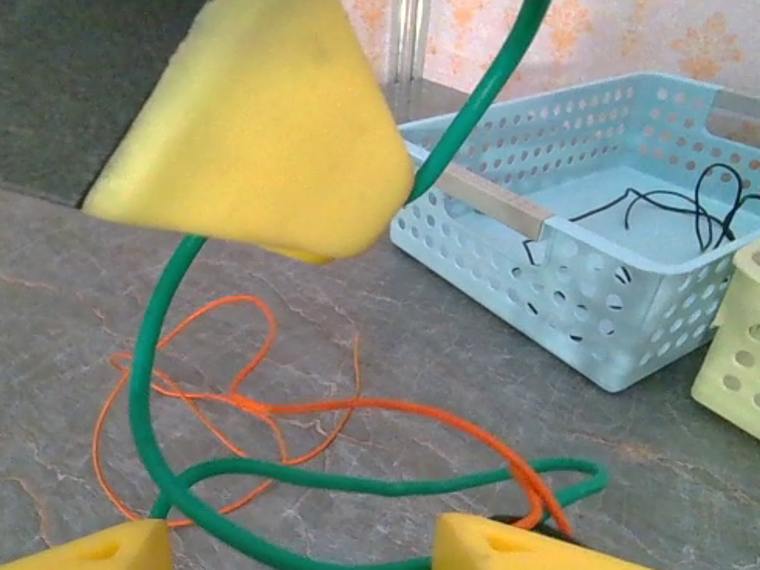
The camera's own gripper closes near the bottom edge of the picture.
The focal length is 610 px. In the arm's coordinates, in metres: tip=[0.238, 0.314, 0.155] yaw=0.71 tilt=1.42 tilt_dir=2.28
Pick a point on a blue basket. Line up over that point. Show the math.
Blue basket: pixel (587, 298)
Going straight down, the gripper lands: below the image
Offset right in the image ≈ 0.142 m
Offset up in the image ≈ 0.194 m
Image right, in the arm's axes = (cos(yaw), sin(yaw)) = (cos(0.71), sin(0.71)) = (0.758, 0.652)
Image up, in the arm's axes = (-sin(yaw), cos(yaw)) = (-0.652, 0.758)
Move = offset right × image right + offset up × image up = 0.142 × (0.758, 0.652) + 0.194 × (-0.652, 0.758) = (-0.019, 0.240) m
New position = tip + move = (0.238, 0.314) + (-0.019, 0.240) = (0.219, 0.554) m
Length of the move = √((-0.019)² + 0.240²) = 0.241 m
Lined up before the move (within 0.02 m)? 0.241 ≥ 0.02, so no
